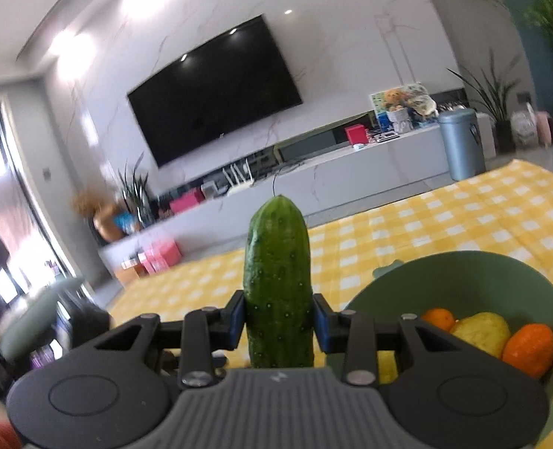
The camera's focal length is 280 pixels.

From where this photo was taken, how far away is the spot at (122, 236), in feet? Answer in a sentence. The spot at (122, 236) lies at roughly 7.6 ft from the camera.
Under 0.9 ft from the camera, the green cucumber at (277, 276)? yes
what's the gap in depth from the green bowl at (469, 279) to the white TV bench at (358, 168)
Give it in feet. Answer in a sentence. The depth gap between the green bowl at (469, 279) and the farther white TV bench at (358, 168) is 4.8 ft.
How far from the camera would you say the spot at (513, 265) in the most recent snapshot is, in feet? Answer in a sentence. The distance between the camera and the spot at (513, 265) in the most recent snapshot comes out to 0.6 ft.
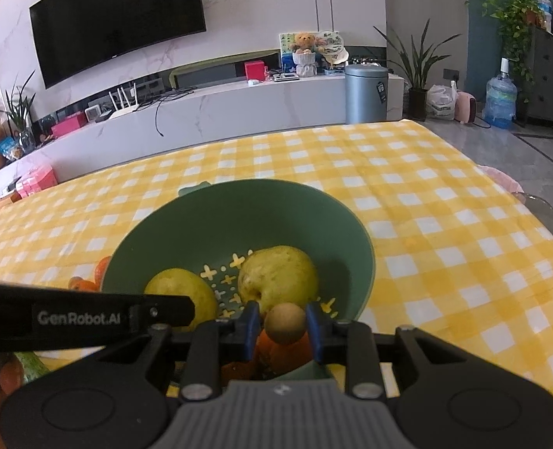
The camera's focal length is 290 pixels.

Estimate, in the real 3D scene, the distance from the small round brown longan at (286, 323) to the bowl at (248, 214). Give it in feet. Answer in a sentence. The 3D distance between the small round brown longan at (286, 323) and the bowl at (248, 214) comes to 0.6 ft.
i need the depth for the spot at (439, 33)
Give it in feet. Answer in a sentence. In camera coordinates, the spot at (439, 33) has a depth of 5.3 ft.
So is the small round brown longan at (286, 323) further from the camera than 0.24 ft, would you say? yes
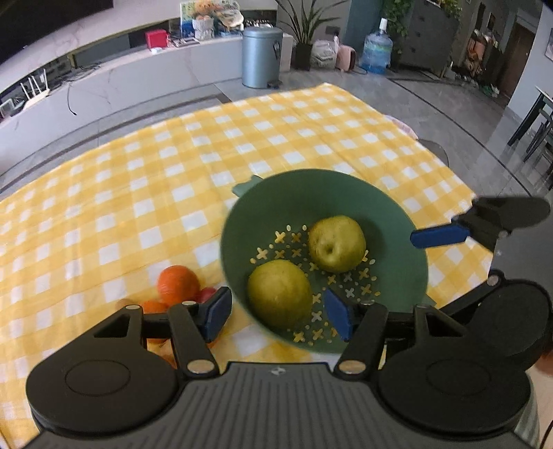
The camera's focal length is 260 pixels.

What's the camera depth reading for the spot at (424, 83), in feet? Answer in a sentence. The estimated depth of the spot at (424, 83) from the camera is 7.1 ft.
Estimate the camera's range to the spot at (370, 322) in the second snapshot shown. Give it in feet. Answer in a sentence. From the lens, the spot at (370, 322) in the second snapshot shown is about 0.7 ft away.
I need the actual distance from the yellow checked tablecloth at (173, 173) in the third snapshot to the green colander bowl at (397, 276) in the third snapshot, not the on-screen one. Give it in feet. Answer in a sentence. The actual distance between the yellow checked tablecloth at (173, 173) in the third snapshot and the green colander bowl at (397, 276) in the third snapshot is close to 1.2 ft.
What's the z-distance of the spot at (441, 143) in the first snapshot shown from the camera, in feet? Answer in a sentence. The camera depth at the spot at (441, 143) in the first snapshot shown is 4.9 ft.
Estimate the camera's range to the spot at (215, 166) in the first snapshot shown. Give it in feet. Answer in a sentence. The spot at (215, 166) in the first snapshot shown lies at roughly 6.9 ft from the camera.
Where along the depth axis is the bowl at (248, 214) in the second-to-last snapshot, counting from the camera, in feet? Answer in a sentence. The camera depth at the bowl at (248, 214) in the second-to-last snapshot is 0.9 ft.
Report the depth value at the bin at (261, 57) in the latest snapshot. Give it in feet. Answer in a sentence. The bin at (261, 57) in the latest snapshot appears at a camera distance of 4.4 ft.
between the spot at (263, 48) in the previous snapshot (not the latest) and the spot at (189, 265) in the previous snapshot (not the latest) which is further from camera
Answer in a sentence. As for the spot at (263, 48) in the previous snapshot (not the latest) and the spot at (189, 265) in the previous snapshot (not the latest), the farther away is the spot at (263, 48) in the previous snapshot (not the latest).
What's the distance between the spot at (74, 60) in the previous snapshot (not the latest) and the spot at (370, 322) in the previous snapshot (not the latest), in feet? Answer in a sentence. Between the spot at (74, 60) in the previous snapshot (not the latest) and the spot at (370, 322) in the previous snapshot (not the latest), the distance is 7.2 ft.
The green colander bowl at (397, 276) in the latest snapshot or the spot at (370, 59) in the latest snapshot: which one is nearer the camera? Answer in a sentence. Of the green colander bowl at (397, 276) in the latest snapshot and the spot at (370, 59) in the latest snapshot, the lower depth value goes to the green colander bowl at (397, 276) in the latest snapshot.
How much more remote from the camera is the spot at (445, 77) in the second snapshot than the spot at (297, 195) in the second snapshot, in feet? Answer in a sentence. Relative to the camera, the spot at (445, 77) in the second snapshot is deeper than the spot at (297, 195) in the second snapshot by 5.2 ft.
